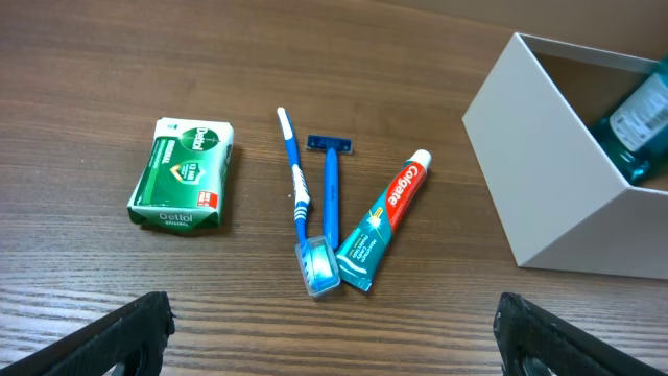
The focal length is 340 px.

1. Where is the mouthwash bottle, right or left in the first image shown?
right
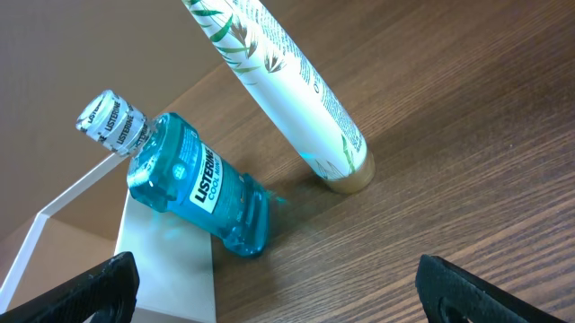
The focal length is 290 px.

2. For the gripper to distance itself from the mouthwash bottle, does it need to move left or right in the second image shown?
right
